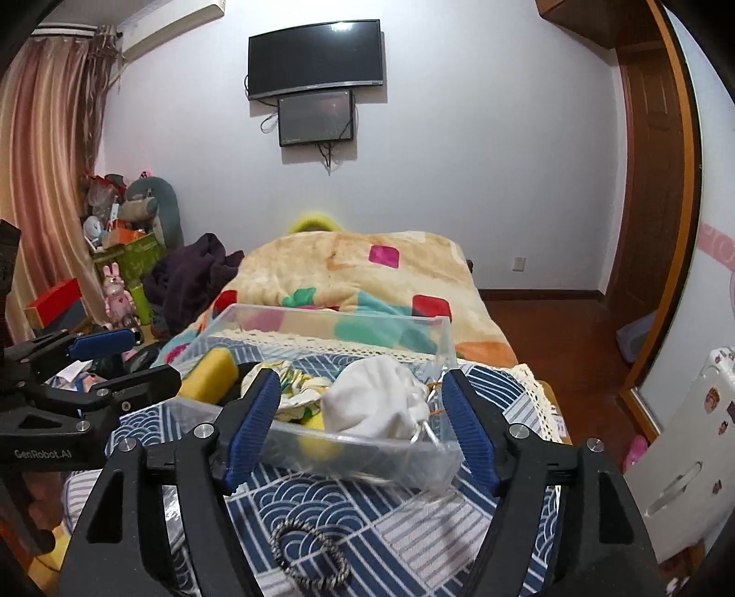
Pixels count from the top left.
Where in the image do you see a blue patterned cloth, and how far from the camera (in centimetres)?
[404, 527], 16.2 cm

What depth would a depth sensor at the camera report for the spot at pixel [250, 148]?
about 133.9 cm

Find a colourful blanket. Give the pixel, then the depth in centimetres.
[359, 271], 69.7 cm

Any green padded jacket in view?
no

